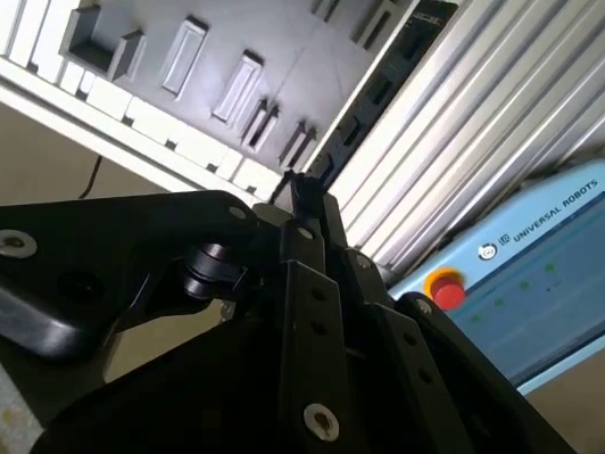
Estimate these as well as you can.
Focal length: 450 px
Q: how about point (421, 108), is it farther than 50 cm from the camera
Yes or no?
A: no
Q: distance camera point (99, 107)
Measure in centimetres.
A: ~36.3 cm
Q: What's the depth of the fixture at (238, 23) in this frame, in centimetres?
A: ~33.0 cm
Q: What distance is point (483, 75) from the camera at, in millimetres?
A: ~364 mm
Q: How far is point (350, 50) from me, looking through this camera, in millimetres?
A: ~343 mm
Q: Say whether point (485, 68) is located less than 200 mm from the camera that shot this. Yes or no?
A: no
